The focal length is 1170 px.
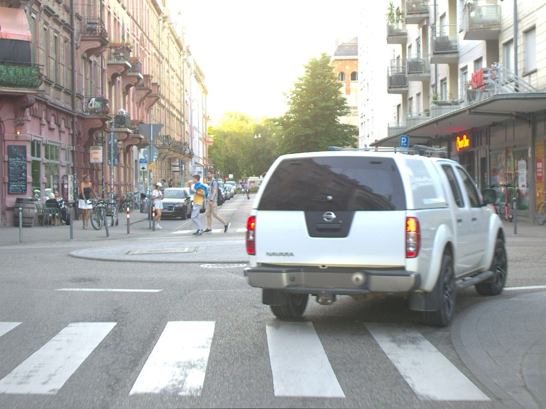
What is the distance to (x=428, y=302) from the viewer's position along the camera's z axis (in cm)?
1123

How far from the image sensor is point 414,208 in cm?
1067

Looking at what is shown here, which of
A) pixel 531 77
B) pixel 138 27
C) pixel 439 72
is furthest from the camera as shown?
pixel 138 27

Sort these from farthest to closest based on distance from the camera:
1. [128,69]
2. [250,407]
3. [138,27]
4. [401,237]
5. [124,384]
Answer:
[138,27] → [128,69] → [401,237] → [124,384] → [250,407]

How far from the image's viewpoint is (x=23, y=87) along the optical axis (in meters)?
37.7

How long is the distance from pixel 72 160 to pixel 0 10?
10281 mm

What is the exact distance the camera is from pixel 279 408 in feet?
25.4

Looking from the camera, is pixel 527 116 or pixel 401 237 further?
pixel 527 116

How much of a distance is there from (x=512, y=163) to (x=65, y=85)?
17.2 meters

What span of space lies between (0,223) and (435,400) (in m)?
32.2

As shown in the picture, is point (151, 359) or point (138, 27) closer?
point (151, 359)

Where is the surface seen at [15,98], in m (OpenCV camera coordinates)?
(-8.50, -3.49, 38.45)

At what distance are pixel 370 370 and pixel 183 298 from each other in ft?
17.6

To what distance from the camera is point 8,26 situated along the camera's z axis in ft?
123

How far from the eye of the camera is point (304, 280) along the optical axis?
1101 centimetres

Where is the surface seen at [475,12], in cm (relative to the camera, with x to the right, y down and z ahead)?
(698, -661, 4046)

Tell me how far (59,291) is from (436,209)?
6.20 metres

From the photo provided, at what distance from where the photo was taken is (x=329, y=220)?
428 inches

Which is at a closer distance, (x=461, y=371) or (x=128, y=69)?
(x=461, y=371)

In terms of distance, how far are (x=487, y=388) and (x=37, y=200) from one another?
1220 inches

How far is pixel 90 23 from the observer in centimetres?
5093

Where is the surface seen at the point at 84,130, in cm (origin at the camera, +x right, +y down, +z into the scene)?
(-799, -310, 4935)

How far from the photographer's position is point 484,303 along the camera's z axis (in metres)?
14.1
